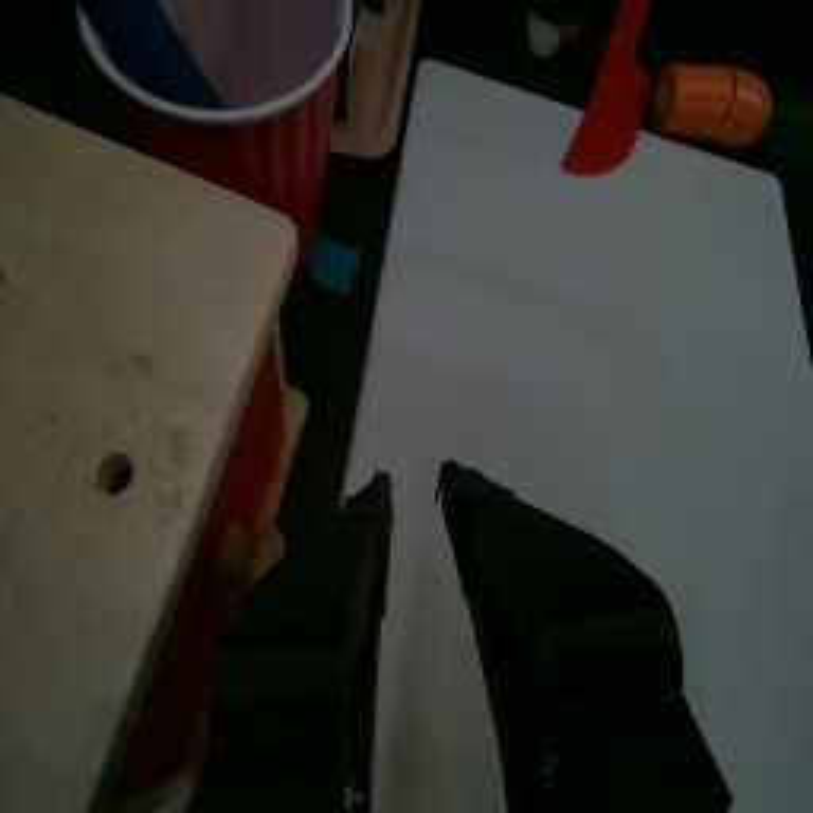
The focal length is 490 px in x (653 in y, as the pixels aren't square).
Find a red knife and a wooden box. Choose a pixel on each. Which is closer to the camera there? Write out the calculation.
Red knife: pixel (614, 96), depth ≈ 34.5 cm
Wooden box: pixel (112, 382), depth ≈ 12.6 cm
Compare the depths: 12.6 < 34.5
Answer: wooden box
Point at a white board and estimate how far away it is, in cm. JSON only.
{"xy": [589, 382], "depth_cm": 26.7}
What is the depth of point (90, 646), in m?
0.107
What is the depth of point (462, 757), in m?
0.203
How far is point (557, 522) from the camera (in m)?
0.100
